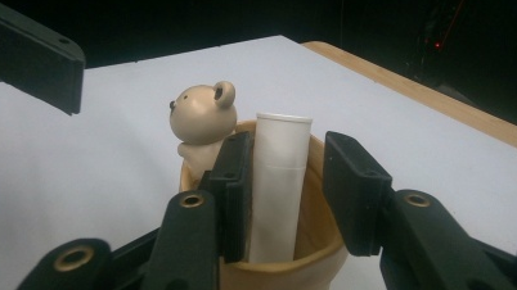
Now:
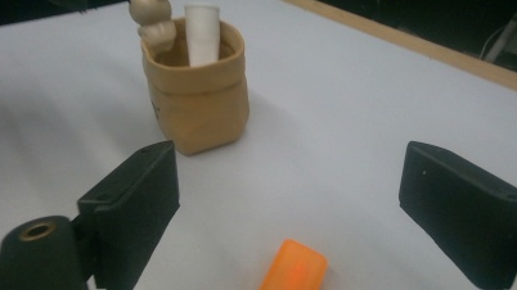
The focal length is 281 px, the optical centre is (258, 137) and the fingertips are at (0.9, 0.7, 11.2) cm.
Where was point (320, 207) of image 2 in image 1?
out of view
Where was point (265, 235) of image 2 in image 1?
out of view
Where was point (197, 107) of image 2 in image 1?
out of view
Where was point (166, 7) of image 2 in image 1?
[230, 118]
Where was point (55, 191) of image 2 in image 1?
out of view
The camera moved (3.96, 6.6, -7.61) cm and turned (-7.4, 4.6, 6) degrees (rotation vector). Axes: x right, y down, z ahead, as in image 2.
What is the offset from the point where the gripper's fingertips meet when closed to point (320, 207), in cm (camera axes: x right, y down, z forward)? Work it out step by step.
Same point in image 1: out of view, so can't triangulate
Depth ≈ 18.9 cm
Right of the camera = (x - centre x) · depth / focal length = (320 - 258) · 18.9 / 281 = 4.2 cm
Down from the camera = (y - centre y) · depth / focal length = (207 - 137) · 18.9 / 281 = 4.7 cm
From the fingertips = (right, down, depth) - fingertips = (4.2, 4.7, 18.9) - (0.9, 0.7, 11.2) = (3.3, 4.0, 7.7) cm
Between the fingers? no
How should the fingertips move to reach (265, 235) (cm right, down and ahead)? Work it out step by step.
Same point in image 1: out of view, so can't triangulate
Depth ≈ 17.3 cm
Right of the camera = (x - centre x) · depth / focal length = (265 - 258) · 17.3 / 281 = 0.4 cm
Down from the camera = (y - centre y) · depth / focal length = (235 - 137) · 17.3 / 281 = 6.0 cm
From the fingertips = (right, down, depth) - fingertips = (0.4, 6.0, 17.3) - (0.9, 0.7, 11.2) = (-0.5, 5.3, 6.1) cm
Between the fingers? no
